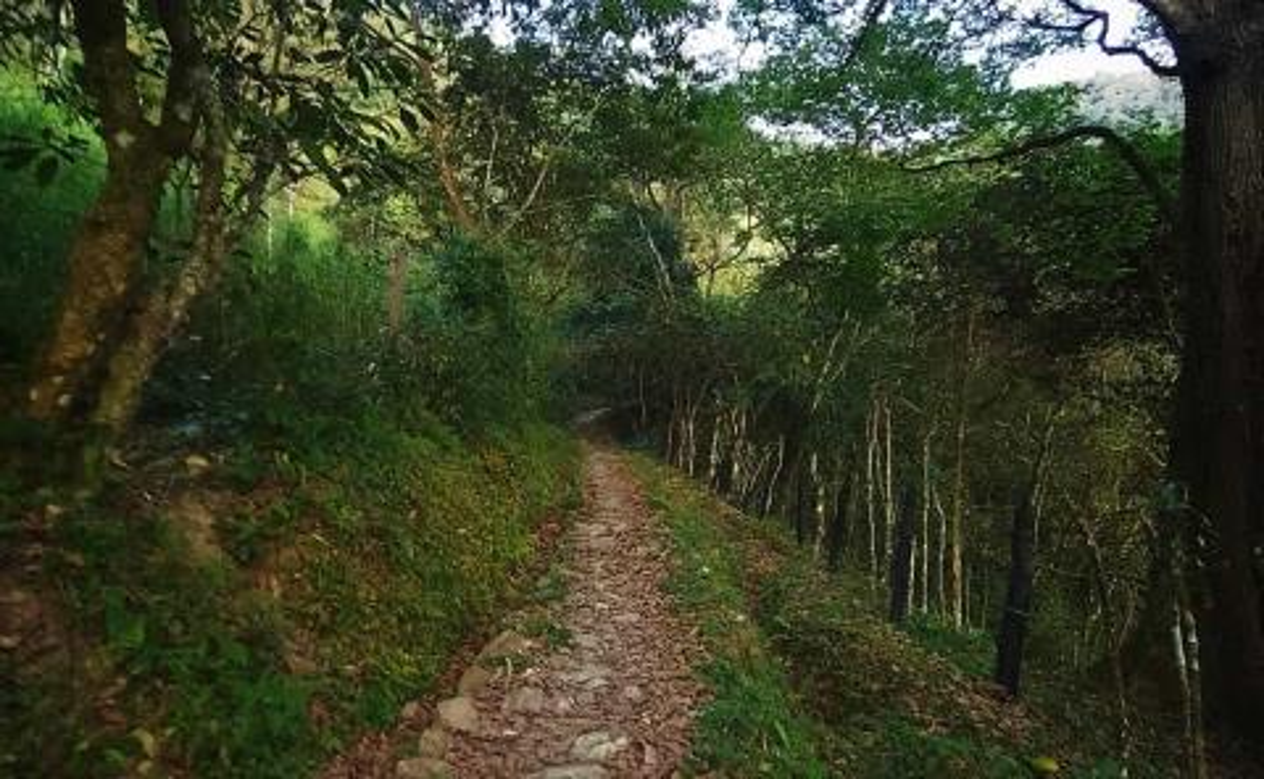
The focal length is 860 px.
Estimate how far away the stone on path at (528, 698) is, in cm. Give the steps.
Edges: (506, 699), (546, 699)
Physical size ≈ 23.6 cm
Size in the image = 546 - 506 = 40 px
Depth = focal length * physical size / size in the image = 860 * 23.6 / 40 = 507.4 cm
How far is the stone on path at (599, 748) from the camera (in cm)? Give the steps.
Edges: (571, 746), (627, 746)
Physical size ≈ 29.8 cm
Size in the image = 627 - 571 = 56 px
Depth = focal length * physical size / size in the image = 860 * 29.8 / 56 = 457.6 cm
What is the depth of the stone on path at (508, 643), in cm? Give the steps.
Edges: (478, 656), (531, 640)
Physical size ≈ 37.0 cm
Size in the image = sqrt((531 - 478)^2 + (656 - 640)^2) = 55 px
Depth = focal length * physical size / size in the image = 860 * 37.0 / 55 = 578.5 cm
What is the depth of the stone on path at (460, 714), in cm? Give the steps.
Edges: (437, 714), (479, 714)
Physical size ≈ 23.2 cm
Size in the image = 479 - 437 = 42 px
Depth = focal length * physical size / size in the image = 860 * 23.2 / 42 = 475.0 cm
